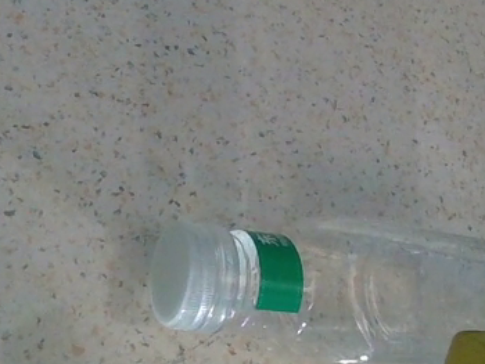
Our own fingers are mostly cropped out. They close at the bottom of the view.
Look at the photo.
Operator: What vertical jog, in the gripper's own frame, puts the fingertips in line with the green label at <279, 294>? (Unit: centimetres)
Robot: down 6.0 centimetres
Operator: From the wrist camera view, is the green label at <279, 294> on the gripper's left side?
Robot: no
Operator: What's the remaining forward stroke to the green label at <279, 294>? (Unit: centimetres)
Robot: 8.5 centimetres
